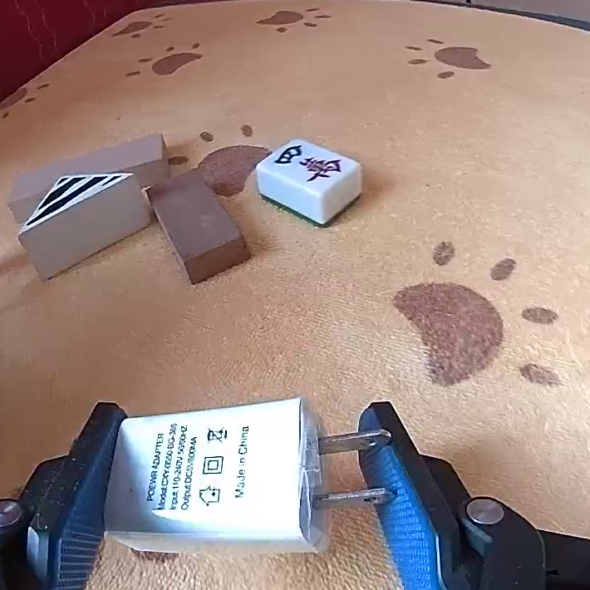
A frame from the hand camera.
**If the items were listed from top to bottom as they appear in the image, would the white block at (311, 179) come before the white power adapter?**
yes

**Printing this photo line by line beginning at the top, would the white power adapter start printing later than the white block at (311, 179)?**
yes

